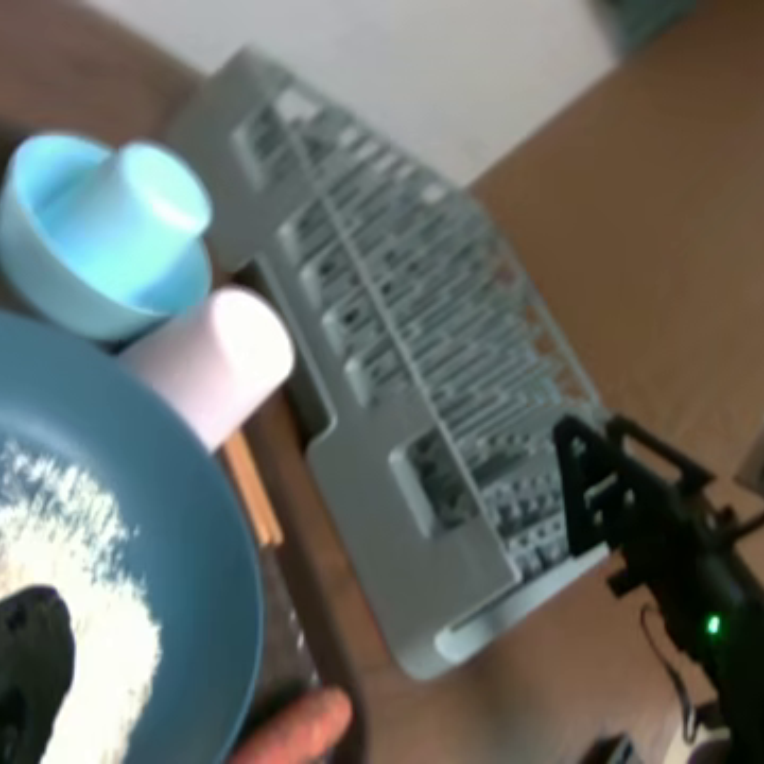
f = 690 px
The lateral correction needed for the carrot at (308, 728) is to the left.
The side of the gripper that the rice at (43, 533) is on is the left.
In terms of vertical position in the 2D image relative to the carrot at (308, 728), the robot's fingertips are further up.
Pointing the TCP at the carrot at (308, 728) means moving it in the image down.
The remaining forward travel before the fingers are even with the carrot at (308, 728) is 0.142 m.
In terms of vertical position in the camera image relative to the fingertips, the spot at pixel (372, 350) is further up.
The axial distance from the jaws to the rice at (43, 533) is 0.159 m.
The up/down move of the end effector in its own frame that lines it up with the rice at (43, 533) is 0.111 m down.
